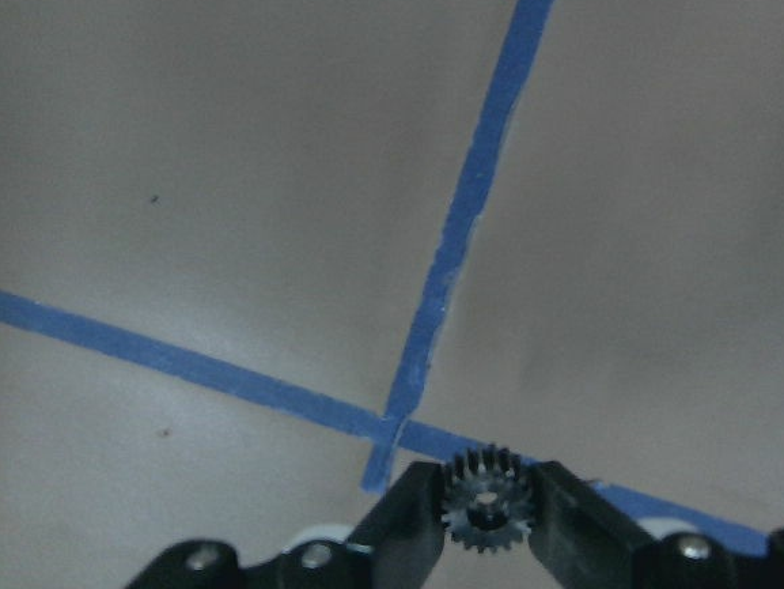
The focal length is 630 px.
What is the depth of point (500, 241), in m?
0.196
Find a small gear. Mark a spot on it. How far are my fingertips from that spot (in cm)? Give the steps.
Where the fingertips would meet: at (483, 492), depth ~ 16.0 cm
Small gear: at (485, 503), depth ~ 14.5 cm
Ahead = object depth - fingertip depth = 14.5 - 16.0 = -1.5 cm
Right of the fingertips ~ -0.1 cm
Down from the fingertips ~ -0.3 cm
Distance = sqrt(ahead**2 + right**2 + down**2) = sqrt((-1.5)**2 + (-0.1)**2 + (-0.3)**2) = 1.5 cm
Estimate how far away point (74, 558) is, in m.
0.221
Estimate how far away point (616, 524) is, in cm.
11.9
